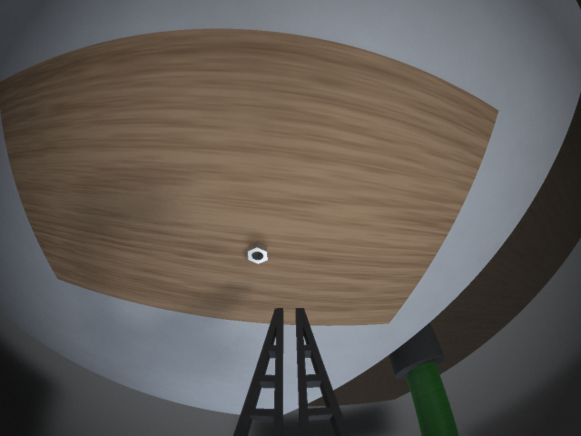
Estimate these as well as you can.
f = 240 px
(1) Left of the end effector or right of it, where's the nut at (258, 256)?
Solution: left
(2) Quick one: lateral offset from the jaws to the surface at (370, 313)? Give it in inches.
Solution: right: 3.2 inches
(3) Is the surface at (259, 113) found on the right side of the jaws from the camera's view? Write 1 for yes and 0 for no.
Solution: 0
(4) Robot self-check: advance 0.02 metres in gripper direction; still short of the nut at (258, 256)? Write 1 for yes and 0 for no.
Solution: 1
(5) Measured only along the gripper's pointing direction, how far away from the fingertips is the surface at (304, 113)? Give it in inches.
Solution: 1.9 inches
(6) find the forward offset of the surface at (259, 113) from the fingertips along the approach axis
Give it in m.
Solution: 0.048 metres
